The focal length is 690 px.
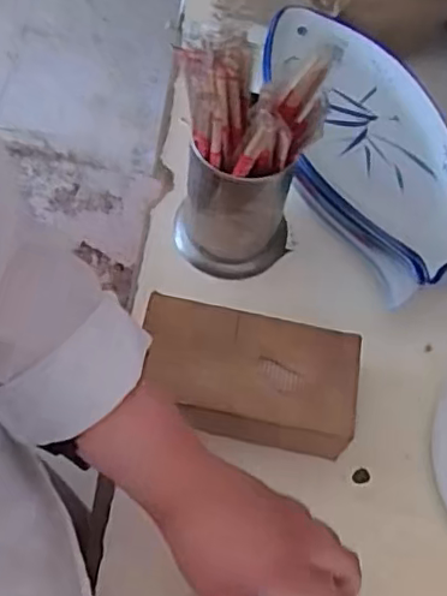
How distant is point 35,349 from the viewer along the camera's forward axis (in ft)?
1.392

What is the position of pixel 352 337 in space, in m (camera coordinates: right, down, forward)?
(0.117, 0.035, 0.637)

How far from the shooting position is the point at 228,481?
0.499m

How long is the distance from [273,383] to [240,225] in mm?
151

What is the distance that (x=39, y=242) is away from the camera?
439 millimetres

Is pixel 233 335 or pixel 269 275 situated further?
pixel 269 275

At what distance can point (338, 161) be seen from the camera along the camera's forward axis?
0.720m

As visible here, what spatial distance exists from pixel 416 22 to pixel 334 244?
0.330m

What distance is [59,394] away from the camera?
0.437 m

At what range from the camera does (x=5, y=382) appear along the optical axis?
42.8cm

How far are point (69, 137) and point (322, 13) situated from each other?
48.96 inches

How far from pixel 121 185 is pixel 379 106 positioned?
1088 millimetres

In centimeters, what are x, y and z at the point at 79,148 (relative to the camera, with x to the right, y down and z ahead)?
(-38.9, -40.4, 184.6)

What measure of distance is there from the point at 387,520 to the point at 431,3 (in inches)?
22.79

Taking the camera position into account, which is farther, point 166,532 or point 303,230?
point 303,230

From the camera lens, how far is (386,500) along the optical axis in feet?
2.082

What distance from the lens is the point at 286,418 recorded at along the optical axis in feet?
1.989

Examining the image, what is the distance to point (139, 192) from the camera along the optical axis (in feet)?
5.694

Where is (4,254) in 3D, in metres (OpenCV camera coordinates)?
(-0.126, -0.025, 0.399)

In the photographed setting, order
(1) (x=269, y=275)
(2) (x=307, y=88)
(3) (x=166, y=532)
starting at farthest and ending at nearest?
(1) (x=269, y=275) > (2) (x=307, y=88) > (3) (x=166, y=532)

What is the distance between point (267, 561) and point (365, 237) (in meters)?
0.345

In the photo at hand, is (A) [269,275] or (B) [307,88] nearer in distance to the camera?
(B) [307,88]

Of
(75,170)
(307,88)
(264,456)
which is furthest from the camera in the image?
(75,170)
